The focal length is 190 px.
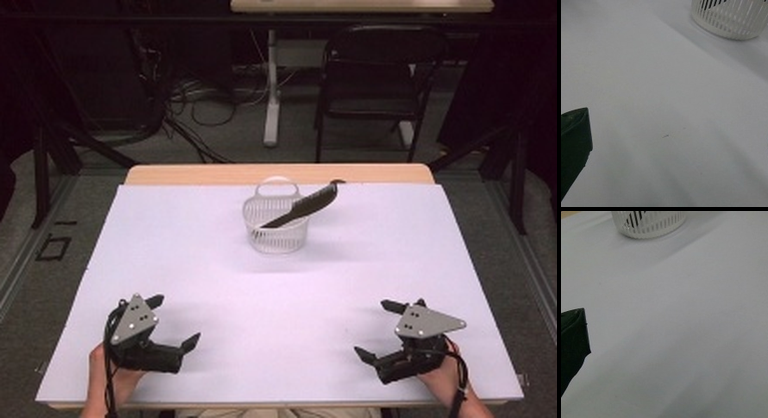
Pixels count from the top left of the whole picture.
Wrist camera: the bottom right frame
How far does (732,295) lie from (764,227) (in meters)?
0.17

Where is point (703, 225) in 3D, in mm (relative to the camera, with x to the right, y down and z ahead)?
(66, -149, 311)

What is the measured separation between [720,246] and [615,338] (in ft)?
0.65

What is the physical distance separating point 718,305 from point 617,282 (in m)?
0.12

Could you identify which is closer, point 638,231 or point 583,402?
point 583,402

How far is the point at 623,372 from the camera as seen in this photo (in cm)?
16.0

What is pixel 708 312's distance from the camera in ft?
0.64

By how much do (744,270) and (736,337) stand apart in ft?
0.34

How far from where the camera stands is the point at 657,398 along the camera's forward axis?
0.473 ft

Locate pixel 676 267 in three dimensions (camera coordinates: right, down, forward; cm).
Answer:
(1.5, -6.1, 24.5)

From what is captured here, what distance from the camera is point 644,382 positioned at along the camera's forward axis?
0.502 feet

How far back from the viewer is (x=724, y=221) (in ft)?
1.03

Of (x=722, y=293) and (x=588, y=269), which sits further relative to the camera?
(x=588, y=269)

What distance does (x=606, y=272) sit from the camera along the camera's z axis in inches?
9.79

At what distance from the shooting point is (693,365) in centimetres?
15.9

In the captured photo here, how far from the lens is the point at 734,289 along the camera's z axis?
0.21 metres

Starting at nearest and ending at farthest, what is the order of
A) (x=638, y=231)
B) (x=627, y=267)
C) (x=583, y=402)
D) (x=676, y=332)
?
(x=583, y=402) → (x=676, y=332) → (x=627, y=267) → (x=638, y=231)
